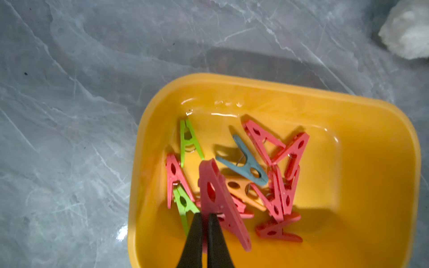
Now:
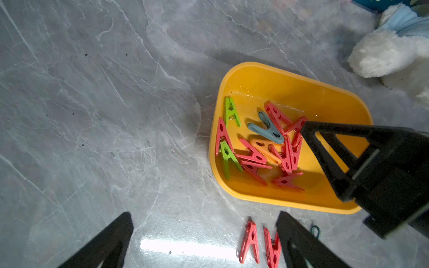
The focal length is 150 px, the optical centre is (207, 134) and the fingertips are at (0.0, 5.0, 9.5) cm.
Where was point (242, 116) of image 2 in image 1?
[207, 142]
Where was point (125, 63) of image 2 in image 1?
[26, 86]
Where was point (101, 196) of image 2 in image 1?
out of view
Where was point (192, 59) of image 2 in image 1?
[127, 67]
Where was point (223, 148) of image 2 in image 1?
[177, 198]
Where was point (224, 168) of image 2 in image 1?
[182, 224]
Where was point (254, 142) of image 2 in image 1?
[226, 182]
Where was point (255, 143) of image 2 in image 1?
[226, 184]
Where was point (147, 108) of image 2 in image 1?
[67, 150]
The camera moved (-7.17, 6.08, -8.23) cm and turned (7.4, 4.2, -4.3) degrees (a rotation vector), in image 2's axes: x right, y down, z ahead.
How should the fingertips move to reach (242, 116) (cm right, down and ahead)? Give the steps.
In image 1: (207, 142)
Lens distortion: small
With the camera's turn undone = (207, 142) rotated by (-7.4, -4.2, 4.3) degrees = (195, 161)
Parallax in x = 195 − 242 = -47 px
Pixels from centre = 195 − 207 = -12 px
Depth = (focal length × move right − pixels from centre × move ahead) / parallax = (150 × (-7.17) − (-12) × (-8.23)) / (-47) = (-1075.5 − 98.76) / (-47) = -1174.26 / (-47) = 25.0 cm
Right of the camera ≈ 5.8 cm
Down from the camera ≈ -2.8 cm
From the fingertips = (right, down, depth) − fingertips = (5.8, -2.8, 25.0) − (0.0, 5.0, 9.5) = (5.8, -7.8, 15.5) cm
Between the fingers? no
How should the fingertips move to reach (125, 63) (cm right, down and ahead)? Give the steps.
In image 1: (26, 86)
Lens distortion: small
With the camera's turn undone = (26, 86) rotated by (-7.4, -4.2, 4.3) degrees = (9, 89)
Parallax in x = 9 − 125 = -116 px
Pixels from centre = 9 − 207 = -198 px
Depth = (focal length × move right − pixels from centre × move ahead) / parallax = (150 × (-7.17) − (-198) × (-8.23)) / (-116) = (-1075.5 − 1629.54) / (-116) = -2705.04 / (-116) = 23.3 cm
Right of the camera ≈ -12.6 cm
Down from the camera ≈ -10.4 cm
From the fingertips = (right, down, depth) − fingertips = (-12.6, -10.4, 23.3) − (0.0, 5.0, 9.5) = (-12.6, -15.4, 13.8) cm
Between the fingers? no
